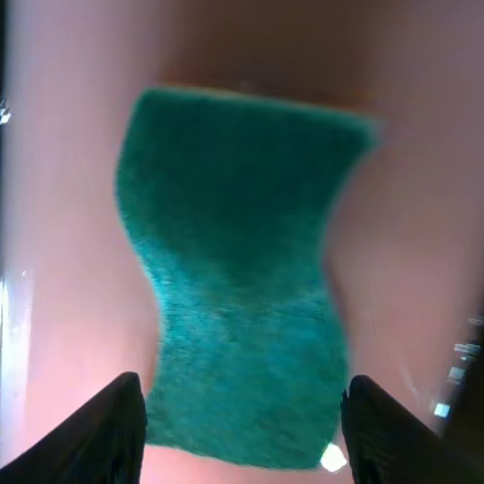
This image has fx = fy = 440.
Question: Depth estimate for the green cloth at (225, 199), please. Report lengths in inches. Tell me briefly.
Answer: About 4.8 inches.

